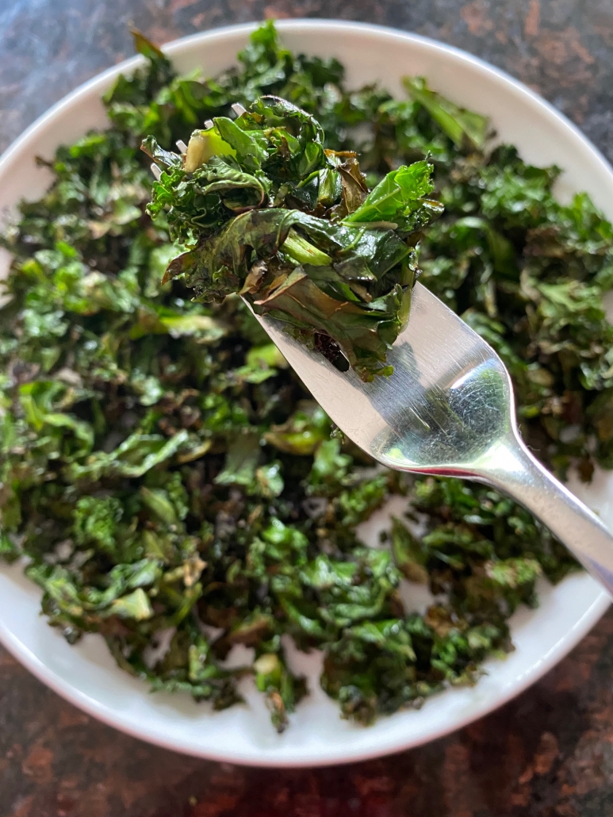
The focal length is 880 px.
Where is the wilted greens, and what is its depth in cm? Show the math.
Location: (296, 230)
Edges: (150, 137), (409, 306)
Size in the image = sqrt((409 - 150)^2 + (306 - 137)^2) = 309 px
Actual size: about 4.8 cm
Distance from the camera = focal length * actual size / size in the image = 880 * 4.8 / 309 = 13.7 cm
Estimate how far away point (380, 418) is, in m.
0.151
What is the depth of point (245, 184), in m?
0.131
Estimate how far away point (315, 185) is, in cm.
13.9
